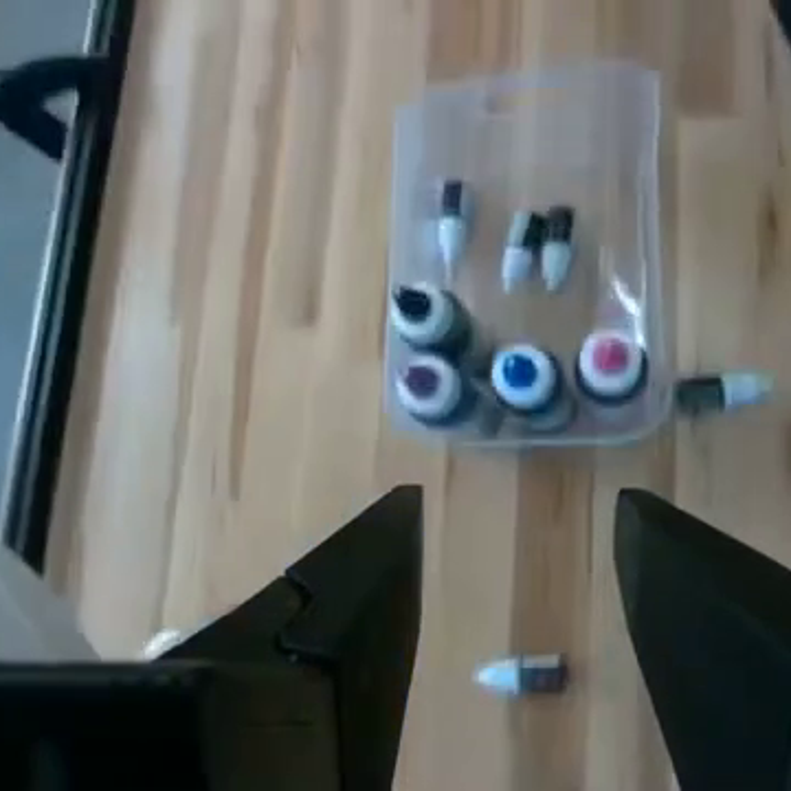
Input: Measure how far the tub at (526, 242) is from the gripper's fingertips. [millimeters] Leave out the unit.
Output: 337
